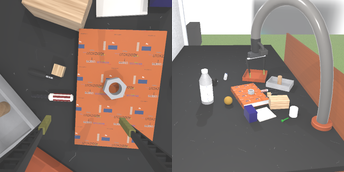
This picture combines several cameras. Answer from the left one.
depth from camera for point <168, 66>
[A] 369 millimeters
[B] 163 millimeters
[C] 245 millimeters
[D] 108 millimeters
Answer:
[C] 245 millimeters
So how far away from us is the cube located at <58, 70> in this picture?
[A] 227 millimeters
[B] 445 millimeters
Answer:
[A] 227 millimeters
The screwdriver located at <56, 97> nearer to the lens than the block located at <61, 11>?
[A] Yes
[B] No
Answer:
[B] No
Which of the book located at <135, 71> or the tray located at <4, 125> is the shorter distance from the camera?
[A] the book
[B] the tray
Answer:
[A] the book
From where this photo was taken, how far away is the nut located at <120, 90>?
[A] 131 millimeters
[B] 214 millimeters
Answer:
[B] 214 millimeters
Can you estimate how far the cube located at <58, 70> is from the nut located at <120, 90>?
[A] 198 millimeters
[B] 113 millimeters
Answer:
[B] 113 millimeters
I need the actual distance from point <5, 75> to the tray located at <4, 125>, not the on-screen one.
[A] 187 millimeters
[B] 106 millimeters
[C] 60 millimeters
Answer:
[B] 106 millimeters
